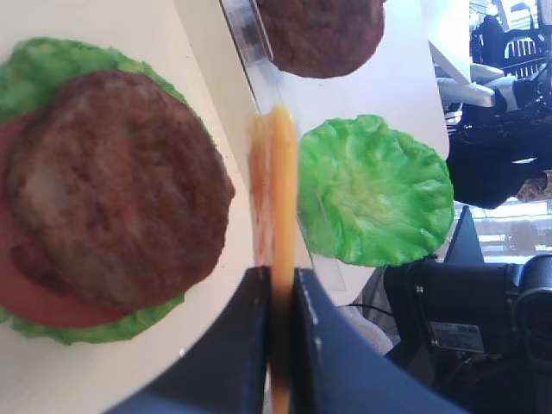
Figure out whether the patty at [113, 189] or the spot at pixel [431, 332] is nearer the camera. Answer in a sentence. Depth-wise, of the spot at pixel [431, 332] and the patty at [113, 189], the nearer is the patty at [113, 189].
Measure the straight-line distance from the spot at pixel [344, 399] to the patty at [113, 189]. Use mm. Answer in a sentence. The real-world distance between the spot at pixel [344, 399] and the patty at [113, 189] is approximately 115 mm.
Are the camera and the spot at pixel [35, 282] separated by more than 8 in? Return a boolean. False
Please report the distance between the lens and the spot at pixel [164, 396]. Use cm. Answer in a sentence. The camera sees the spot at pixel [164, 396] at a depth of 6.2 cm.
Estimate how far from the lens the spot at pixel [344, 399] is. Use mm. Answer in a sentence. The camera sees the spot at pixel [344, 399] at a depth of 61 mm.
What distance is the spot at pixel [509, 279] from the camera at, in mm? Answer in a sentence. In this image, the depth of the spot at pixel [509, 279] is roughly 419 mm.
